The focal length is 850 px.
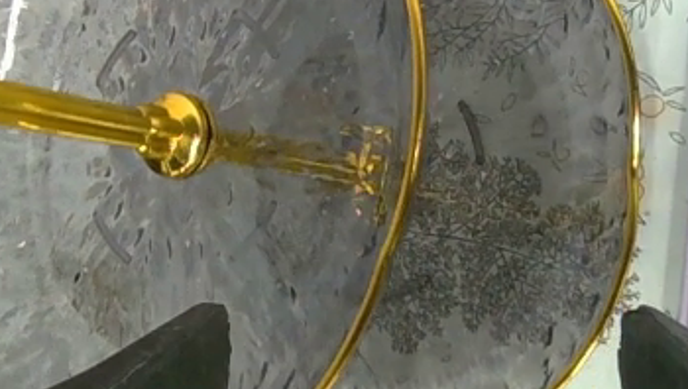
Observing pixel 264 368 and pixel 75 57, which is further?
pixel 75 57

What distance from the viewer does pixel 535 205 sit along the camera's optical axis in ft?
1.011

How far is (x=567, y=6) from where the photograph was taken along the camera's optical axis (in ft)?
1.007

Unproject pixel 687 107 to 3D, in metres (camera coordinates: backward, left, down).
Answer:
(-0.282, -0.118, -0.030)

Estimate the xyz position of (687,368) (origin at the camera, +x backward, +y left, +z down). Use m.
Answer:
(-0.107, -0.045, 0.023)

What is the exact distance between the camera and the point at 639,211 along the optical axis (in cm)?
28.7

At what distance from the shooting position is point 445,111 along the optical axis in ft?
1.087

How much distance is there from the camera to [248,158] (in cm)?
23.3

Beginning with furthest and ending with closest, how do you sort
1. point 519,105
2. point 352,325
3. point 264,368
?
point 519,105
point 264,368
point 352,325

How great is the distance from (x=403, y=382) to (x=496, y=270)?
5.9 centimetres

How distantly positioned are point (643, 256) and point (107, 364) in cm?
21.9

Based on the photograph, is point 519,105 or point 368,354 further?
point 368,354

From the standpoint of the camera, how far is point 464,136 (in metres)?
0.326

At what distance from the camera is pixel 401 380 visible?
1.088ft

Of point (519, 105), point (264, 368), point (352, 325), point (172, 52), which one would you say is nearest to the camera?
point (352, 325)

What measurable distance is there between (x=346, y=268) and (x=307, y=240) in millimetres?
22

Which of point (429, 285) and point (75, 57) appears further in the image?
point (429, 285)

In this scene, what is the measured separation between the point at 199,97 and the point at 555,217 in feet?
0.444

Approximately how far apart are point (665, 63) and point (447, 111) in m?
0.084

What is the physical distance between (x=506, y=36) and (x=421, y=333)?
0.118 metres

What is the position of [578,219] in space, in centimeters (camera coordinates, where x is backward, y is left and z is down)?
(-29.9, -8.5, 0.9)

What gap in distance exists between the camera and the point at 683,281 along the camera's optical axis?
267mm

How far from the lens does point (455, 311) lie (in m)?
0.321
